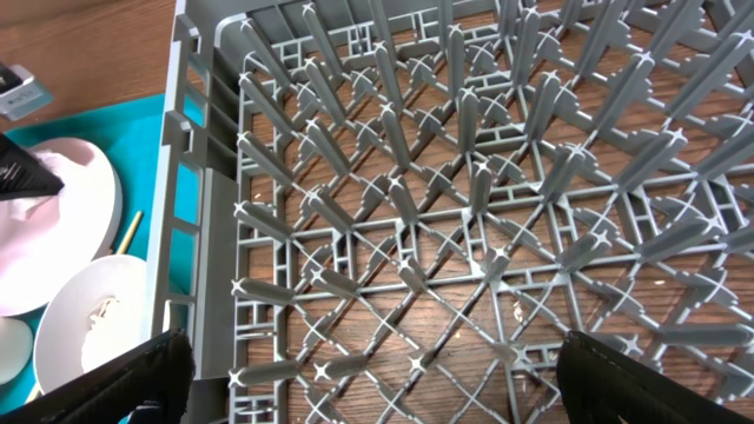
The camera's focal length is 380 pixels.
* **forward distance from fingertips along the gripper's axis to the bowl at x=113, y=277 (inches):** 7.9
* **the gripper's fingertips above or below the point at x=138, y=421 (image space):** above
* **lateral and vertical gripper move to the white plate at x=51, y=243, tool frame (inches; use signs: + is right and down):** [-13.0, 4.7]
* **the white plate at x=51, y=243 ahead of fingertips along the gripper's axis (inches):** 10.4
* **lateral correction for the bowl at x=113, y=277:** left
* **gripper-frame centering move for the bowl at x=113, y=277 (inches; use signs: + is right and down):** [-8.9, 4.6]
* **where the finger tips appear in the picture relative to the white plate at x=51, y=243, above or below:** below
